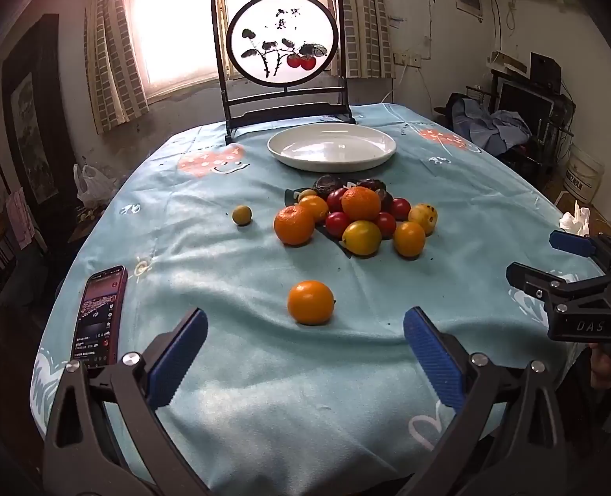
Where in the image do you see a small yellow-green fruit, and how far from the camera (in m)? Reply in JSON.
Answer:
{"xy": [242, 215], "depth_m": 0.308}

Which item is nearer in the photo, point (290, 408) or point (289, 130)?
point (290, 408)

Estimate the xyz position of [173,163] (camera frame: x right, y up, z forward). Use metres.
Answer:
(-0.303, 0.192, 0.472)

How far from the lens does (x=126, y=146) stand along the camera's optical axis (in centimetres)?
104.2

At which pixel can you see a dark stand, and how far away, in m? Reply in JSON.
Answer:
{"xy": [283, 61], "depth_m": 0.512}

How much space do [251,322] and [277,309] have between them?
2.7 cm

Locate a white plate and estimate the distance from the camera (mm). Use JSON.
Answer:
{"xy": [331, 146], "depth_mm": 484}

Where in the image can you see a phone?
(100,316)

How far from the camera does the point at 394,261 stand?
9.82 inches

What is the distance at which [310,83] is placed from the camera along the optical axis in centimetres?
107.1

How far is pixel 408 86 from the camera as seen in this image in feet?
3.624

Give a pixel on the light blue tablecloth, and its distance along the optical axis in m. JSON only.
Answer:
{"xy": [265, 383], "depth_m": 0.165}

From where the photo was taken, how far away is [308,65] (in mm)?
519

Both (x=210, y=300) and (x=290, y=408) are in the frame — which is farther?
(x=210, y=300)

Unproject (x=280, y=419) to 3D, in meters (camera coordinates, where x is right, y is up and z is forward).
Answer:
(-0.017, -0.120, 0.137)

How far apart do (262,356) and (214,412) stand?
0.211 ft

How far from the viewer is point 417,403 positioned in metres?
0.135

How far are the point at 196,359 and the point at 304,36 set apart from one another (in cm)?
71.9

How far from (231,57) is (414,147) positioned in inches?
21.30

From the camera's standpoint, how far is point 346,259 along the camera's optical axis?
0.258m

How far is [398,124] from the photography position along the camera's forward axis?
588 millimetres
